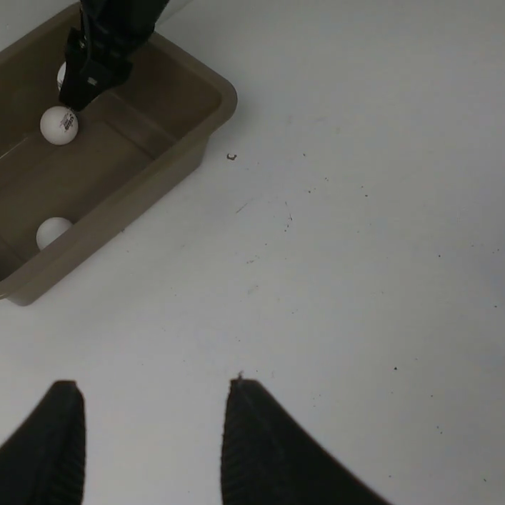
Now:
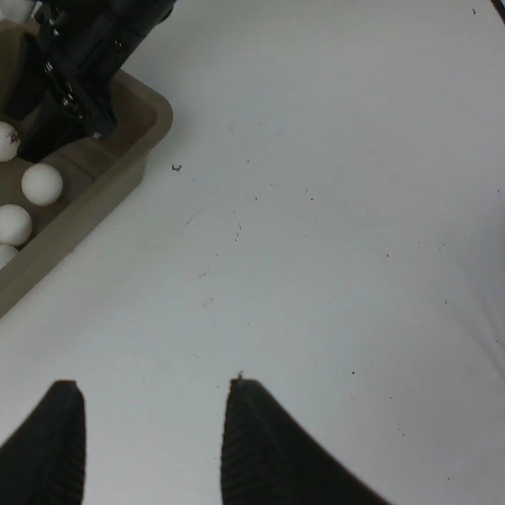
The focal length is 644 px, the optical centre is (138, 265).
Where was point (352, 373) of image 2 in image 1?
[392, 368]
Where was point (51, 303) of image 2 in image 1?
[101, 276]
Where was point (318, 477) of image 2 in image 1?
on the gripper
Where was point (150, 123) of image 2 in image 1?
[212, 108]
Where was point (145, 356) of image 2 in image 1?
[188, 333]
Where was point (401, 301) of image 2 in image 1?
[448, 303]
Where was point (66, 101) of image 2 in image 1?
moved
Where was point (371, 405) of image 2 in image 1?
[409, 401]
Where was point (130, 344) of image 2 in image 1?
[174, 321]
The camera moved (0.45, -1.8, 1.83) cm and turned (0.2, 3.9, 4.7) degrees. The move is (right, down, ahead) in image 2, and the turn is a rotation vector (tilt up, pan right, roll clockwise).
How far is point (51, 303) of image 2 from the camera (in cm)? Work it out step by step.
In image 1: (101, 276)
Lens distortion: small
Corrected for the turn = (101, 276) rotated by (-0.2, -3.9, -4.7) degrees = (58, 283)
Parallax in y = 283 - 303 = -20 px
Pixels from centre = 283 - 265 = 18 px
Depth = (focal length · move down - pixels from centre · move ahead) / parallax = (644 · (-1.8) - 18 · 1.83) / (-20) = (-1159.2 - 32.94) / (-20) = -1192.14 / (-20) = 59.6 cm
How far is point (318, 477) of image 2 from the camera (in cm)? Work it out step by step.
In image 1: it moves with the camera, so can't triangulate
Depth ≈ 8.3 cm
